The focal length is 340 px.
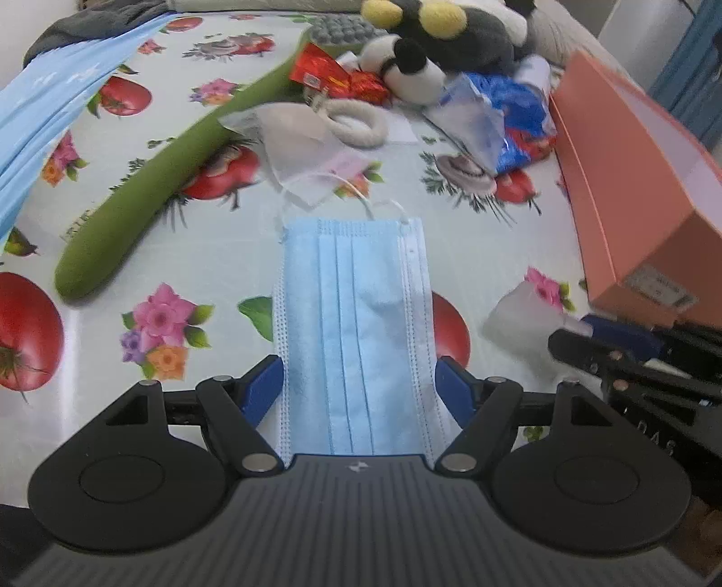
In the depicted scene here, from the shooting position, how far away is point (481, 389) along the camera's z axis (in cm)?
9.9

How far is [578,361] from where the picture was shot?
0.482ft

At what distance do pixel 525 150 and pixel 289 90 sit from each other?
24.1cm

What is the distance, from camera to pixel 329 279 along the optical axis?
0.191 metres

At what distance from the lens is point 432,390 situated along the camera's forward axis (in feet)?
0.569

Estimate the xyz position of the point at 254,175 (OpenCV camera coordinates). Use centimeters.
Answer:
(-7.8, -8.0, 23.3)

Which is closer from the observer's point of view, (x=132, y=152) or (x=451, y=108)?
(x=132, y=152)

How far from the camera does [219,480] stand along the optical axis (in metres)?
0.050

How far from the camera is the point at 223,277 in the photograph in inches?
7.41

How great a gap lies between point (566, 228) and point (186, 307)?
311mm

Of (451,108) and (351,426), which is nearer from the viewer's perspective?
(351,426)

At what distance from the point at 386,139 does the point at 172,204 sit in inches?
7.25

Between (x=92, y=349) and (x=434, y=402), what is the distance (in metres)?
0.200

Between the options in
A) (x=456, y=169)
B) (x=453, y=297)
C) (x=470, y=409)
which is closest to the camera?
(x=470, y=409)

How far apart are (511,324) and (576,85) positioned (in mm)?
341

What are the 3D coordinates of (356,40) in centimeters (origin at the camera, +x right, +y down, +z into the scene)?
(-0.4, -28.1, 31.7)

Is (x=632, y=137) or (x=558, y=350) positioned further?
(x=632, y=137)

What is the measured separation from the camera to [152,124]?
0.247 meters

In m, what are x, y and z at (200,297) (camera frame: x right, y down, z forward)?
(-0.092, 0.008, 0.180)

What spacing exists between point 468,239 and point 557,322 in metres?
0.093

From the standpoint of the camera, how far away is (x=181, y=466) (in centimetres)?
5.2

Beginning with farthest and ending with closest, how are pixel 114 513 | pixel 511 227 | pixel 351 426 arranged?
1. pixel 511 227
2. pixel 351 426
3. pixel 114 513

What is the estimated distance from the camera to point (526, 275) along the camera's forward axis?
0.229 m
